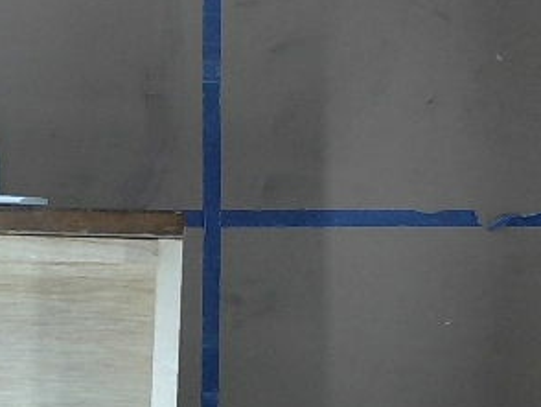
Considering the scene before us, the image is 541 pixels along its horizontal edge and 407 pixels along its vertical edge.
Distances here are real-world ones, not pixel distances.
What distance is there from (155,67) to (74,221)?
7.38 inches

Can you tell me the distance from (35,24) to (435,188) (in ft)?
0.802

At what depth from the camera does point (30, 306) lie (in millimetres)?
367

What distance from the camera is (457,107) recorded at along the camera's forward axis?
1.632 feet

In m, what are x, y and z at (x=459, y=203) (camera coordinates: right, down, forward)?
(0.108, 0.000, 0.503)

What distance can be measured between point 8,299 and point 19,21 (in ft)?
0.567

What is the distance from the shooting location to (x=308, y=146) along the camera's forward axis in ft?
1.602

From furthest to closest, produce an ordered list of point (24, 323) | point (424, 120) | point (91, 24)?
1. point (424, 120)
2. point (91, 24)
3. point (24, 323)

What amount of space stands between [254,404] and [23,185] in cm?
18.5

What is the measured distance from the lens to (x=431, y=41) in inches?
19.35

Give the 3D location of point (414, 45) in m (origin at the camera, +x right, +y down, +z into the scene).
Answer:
(0.081, -0.090, 0.491)

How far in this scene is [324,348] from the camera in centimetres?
50.1

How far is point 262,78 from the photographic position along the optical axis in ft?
1.578

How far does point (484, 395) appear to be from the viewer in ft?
1.697

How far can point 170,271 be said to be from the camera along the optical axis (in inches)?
13.09

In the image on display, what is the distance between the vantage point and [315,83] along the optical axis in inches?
19.11

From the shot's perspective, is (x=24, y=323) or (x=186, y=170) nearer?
(x=24, y=323)

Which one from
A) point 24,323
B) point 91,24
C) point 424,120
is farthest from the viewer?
point 424,120

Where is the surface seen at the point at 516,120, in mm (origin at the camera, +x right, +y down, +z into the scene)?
(140, -48, 503)

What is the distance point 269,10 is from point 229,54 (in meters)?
0.033

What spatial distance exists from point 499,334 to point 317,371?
110 millimetres

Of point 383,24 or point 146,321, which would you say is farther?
point 383,24

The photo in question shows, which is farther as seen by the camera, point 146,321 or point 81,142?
point 81,142
